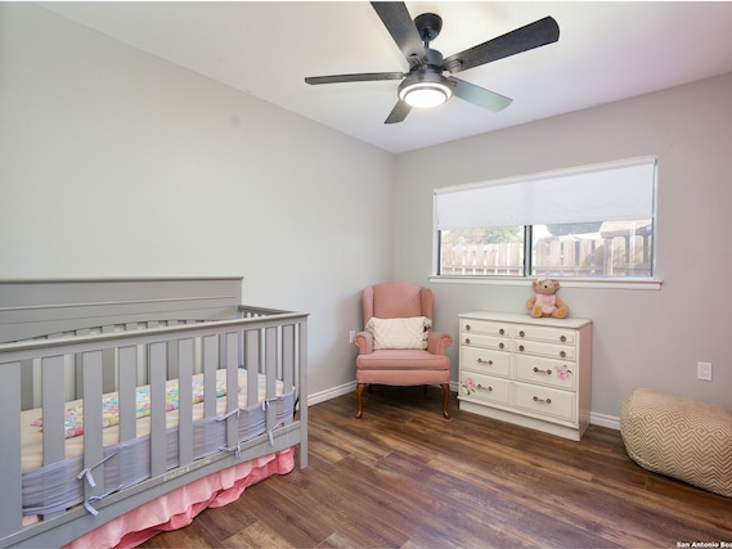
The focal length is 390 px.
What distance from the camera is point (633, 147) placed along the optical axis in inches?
107

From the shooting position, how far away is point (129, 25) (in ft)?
6.87

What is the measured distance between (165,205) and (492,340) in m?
2.46

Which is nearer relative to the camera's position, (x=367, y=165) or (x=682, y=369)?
(x=682, y=369)

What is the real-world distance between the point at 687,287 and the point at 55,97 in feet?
12.8

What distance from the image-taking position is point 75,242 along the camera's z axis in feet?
6.96

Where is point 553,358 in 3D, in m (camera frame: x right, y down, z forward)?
(1.32, 0.58, 2.70)

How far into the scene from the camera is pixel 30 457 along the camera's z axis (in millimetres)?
1490

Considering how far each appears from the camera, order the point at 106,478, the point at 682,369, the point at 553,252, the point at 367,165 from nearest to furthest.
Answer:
the point at 106,478 < the point at 682,369 < the point at 553,252 < the point at 367,165

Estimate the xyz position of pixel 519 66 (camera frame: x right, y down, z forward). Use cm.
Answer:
(93, -127, 235)

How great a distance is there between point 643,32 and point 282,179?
95.7 inches

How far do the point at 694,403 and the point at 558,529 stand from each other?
1.28m

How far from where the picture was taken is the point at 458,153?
3642 mm

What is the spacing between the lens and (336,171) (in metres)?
3.53

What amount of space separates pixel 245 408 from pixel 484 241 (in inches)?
99.8

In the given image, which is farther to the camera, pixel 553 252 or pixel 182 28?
pixel 553 252

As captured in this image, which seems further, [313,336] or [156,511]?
[313,336]

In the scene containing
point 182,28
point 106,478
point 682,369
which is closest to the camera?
point 106,478

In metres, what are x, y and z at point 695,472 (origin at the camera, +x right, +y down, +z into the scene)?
(1.75, 1.05, 2.02)

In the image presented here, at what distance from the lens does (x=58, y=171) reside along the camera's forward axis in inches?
81.4

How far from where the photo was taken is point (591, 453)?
244 cm

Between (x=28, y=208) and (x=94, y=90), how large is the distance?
0.73m

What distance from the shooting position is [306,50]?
2238 millimetres
